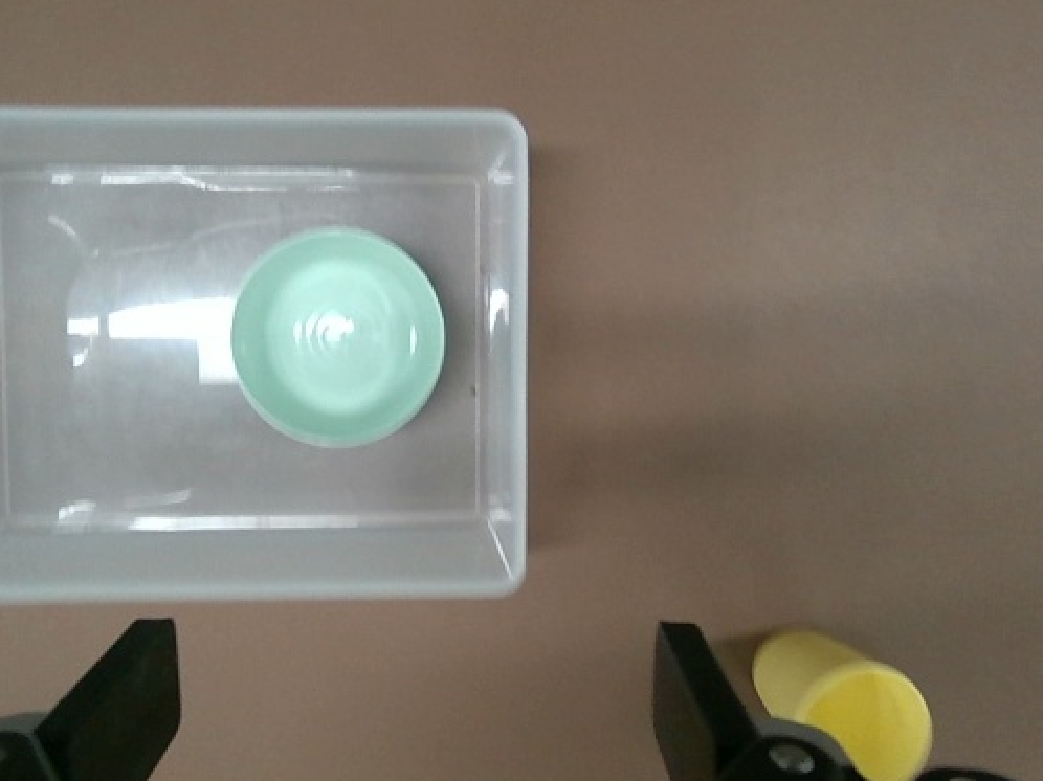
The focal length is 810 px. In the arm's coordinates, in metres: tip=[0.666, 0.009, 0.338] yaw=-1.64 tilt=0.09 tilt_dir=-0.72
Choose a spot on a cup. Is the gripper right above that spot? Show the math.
Cup: pixel (811, 679)
Going straight down, the gripper lands at: (422, 457)
Offset right in the image ≈ 0.213 m
Offset up in the image ≈ -0.122 m
Image right, in the arm's axes = (cos(yaw), sin(yaw)) = (cos(-1.64), sin(-1.64)) = (-0.069, -0.998)
Image up, in the arm's axes = (-sin(yaw), cos(yaw)) = (0.998, -0.069)
Move = offset right × image right + offset up × image up = 0.213 × (-0.069, -0.998) + (-0.122) × (0.998, -0.069) = (-0.136, -0.204) m
New position = tip + move = (0.666, 0.009) + (-0.136, -0.204) = (0.530, -0.195) m
Distance to move = √((-0.136)² + (-0.204)²) = 0.245 m
Lined up (within 0.02 m)? 0.245 ≥ 0.02, so no
